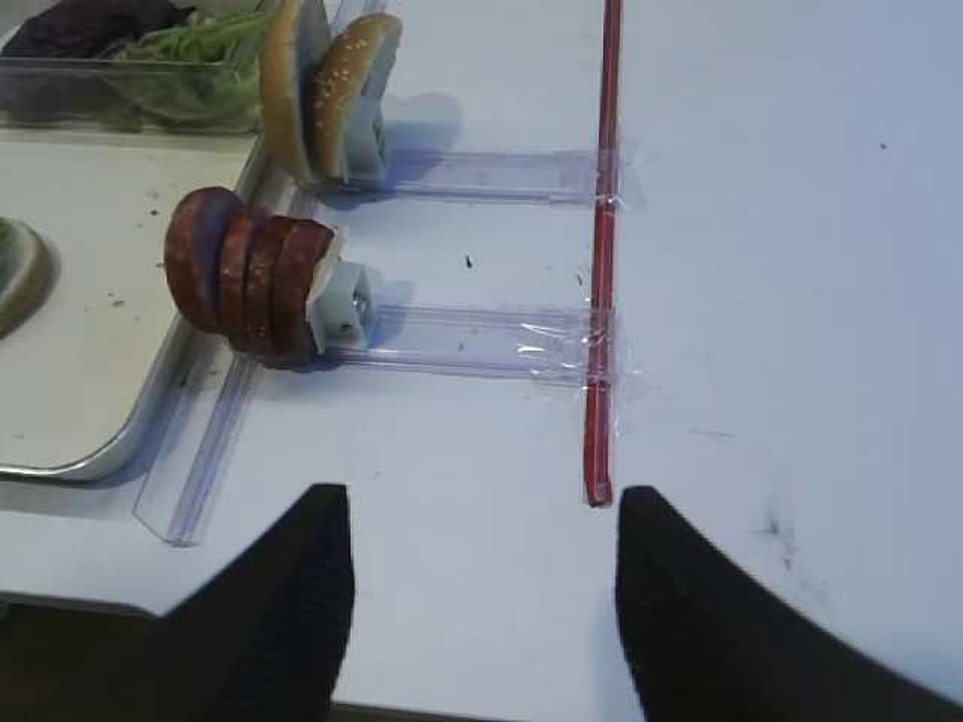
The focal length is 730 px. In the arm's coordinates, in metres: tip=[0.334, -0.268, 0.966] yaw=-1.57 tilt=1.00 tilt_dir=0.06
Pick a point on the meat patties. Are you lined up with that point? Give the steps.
Meat patties: at (249, 271)
Where the gripper would land if lowered straight down: (530, 717)
Error right in the picture ≈ -0.108 m
Error up in the picture ≈ 0.158 m
Picture right, in the arm's axes = (cos(yaw), sin(yaw)) = (cos(-1.57), sin(-1.57)) = (0.001, -1.000)
Picture up, in the arm's axes = (-sin(yaw), cos(yaw)) = (1.000, 0.001)
Move = error right * picture right + error up * picture up = -0.108 * (0.001, -1.000) + 0.158 * (1.000, 0.001) = (0.158, 0.108) m
New position = tip + move = (0.334, -0.268) + (0.158, 0.108) = (0.492, -0.160) m
Distance to move = sqrt(0.158^2 + 0.108^2) = 0.191 m
Lined up (within 0.02 m)? 0.191 >= 0.02, so no
